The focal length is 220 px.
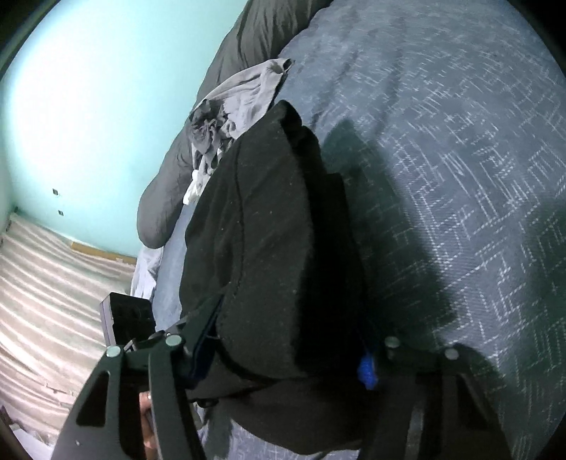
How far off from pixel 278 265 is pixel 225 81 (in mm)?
754

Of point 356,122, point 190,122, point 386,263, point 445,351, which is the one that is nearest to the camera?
point 445,351

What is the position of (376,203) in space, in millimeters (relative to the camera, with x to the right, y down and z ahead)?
(59, -24, 123)

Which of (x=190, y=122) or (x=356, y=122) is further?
(x=190, y=122)

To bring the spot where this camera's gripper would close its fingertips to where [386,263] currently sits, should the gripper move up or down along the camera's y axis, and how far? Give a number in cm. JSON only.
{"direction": "up", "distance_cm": 2.5}

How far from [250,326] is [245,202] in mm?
62

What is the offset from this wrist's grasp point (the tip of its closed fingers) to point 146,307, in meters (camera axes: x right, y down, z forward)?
(-0.196, 0.058, 0.133)

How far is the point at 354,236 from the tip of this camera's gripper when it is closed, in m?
0.06

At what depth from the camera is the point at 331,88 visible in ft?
0.66

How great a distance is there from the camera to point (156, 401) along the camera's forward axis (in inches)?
1.74

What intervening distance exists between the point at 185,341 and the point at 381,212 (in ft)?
0.40

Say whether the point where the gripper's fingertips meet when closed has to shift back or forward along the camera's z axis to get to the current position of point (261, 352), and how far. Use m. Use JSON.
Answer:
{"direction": "back", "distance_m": 0.056}

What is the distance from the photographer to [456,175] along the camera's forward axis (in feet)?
0.26

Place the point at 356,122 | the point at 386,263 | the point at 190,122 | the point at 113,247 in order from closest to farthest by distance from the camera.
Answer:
the point at 386,263 → the point at 356,122 → the point at 190,122 → the point at 113,247

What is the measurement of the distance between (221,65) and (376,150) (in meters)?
0.77

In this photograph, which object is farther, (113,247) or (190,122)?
(113,247)

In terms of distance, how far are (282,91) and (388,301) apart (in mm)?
418

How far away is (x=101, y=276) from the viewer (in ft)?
5.19

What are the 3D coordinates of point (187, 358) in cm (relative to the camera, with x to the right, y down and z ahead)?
(-3.6, 4.5, 7.0)

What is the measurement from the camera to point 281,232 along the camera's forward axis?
8.8 centimetres

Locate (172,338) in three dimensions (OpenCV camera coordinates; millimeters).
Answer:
(-45, 40, 76)

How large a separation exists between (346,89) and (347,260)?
0.20 metres

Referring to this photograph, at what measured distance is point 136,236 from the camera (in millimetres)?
1596

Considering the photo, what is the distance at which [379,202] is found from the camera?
12.2cm

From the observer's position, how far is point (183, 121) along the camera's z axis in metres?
0.92

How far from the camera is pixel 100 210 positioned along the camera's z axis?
4.272 feet

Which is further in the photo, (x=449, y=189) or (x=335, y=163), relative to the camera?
(x=335, y=163)
